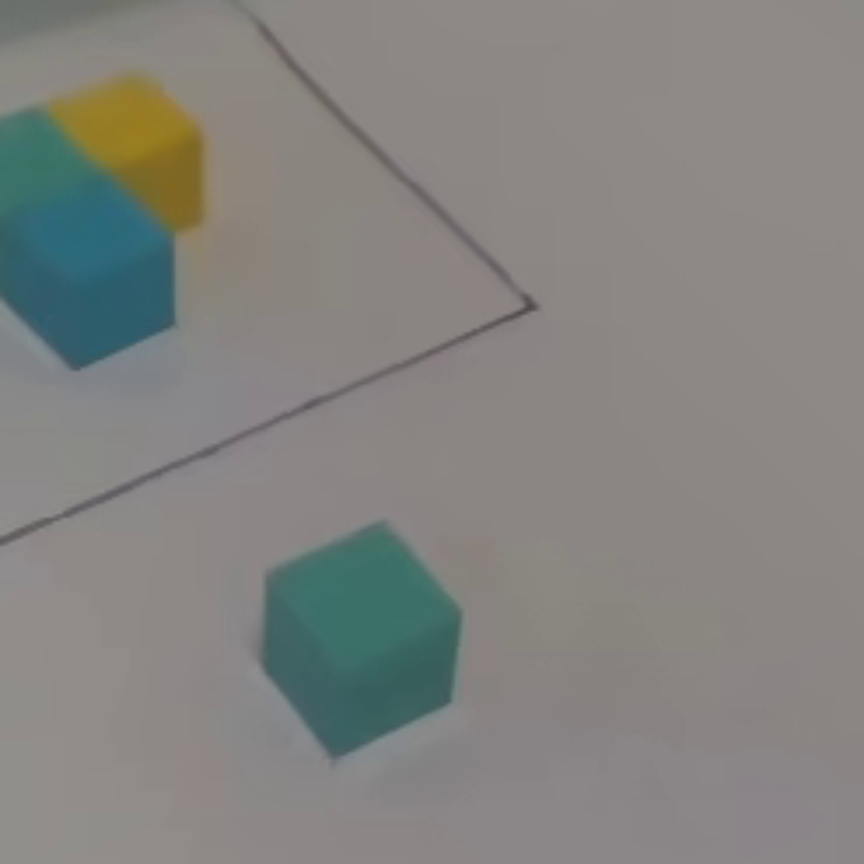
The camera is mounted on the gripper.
Question: How much jaw opening does the loose teal-green cube require (inches)?
Answer: Close to 2.0 in.

Question: distance from camera to the loose teal-green cube (inches)?
Answer: Somewhere near 20.8 in.

